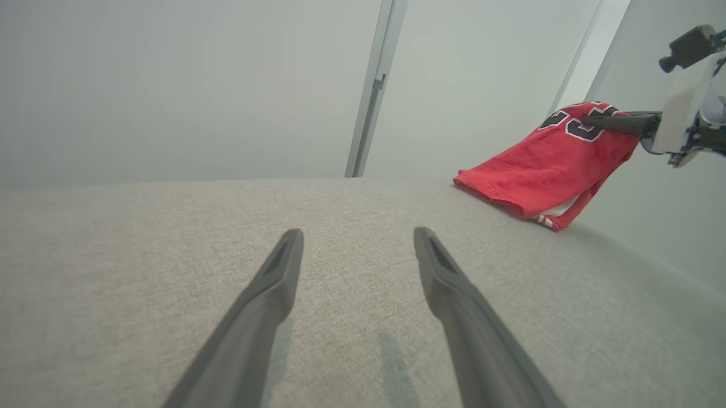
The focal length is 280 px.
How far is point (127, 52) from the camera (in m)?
0.37
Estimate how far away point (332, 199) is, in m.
0.26
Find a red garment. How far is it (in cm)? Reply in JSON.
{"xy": [543, 176], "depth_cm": 34.3}
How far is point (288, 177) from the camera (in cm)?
62.1
